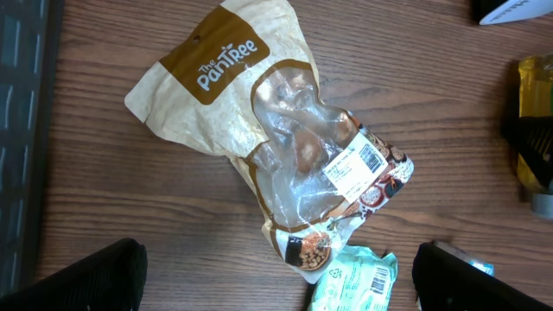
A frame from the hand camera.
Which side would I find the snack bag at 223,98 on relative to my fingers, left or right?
Left.
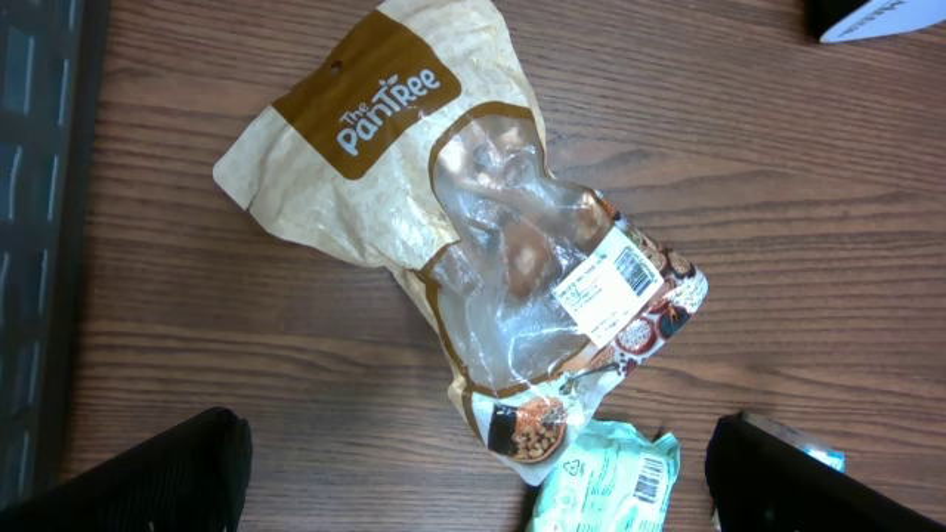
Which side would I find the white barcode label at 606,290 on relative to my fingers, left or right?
Right.
